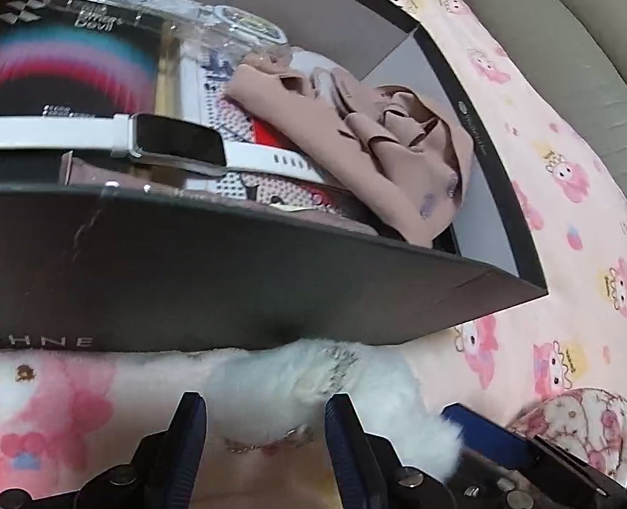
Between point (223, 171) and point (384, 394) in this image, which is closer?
point (384, 394)

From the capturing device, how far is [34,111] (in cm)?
11.9

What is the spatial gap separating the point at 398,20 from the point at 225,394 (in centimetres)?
30.2

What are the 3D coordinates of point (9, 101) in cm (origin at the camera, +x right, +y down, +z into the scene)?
(-12.1, -7.0, 11.2)

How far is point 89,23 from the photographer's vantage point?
15.1 centimetres

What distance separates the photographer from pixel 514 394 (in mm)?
297

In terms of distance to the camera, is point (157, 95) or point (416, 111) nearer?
point (157, 95)

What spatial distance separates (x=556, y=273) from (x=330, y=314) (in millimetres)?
372

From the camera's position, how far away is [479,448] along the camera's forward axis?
17.5cm

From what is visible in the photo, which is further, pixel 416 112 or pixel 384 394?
pixel 416 112

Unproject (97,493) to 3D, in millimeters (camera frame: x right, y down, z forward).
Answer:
(-44, 49, 59)

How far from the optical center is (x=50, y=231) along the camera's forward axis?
61mm

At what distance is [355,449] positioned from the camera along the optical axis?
0.087 metres

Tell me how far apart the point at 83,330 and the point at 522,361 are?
1.164 feet

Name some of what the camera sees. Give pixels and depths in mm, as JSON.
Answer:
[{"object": "white smartwatch", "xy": [115, 141], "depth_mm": 129}, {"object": "dark booklet", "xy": [47, 70], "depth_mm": 128}, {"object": "black cardboard box", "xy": [152, 269], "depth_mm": 86}, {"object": "beige folded cloth", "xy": [364, 138], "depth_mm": 210}]

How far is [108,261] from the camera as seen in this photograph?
77 millimetres

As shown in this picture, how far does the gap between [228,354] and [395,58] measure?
0.277 m

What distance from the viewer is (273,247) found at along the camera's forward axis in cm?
9.0
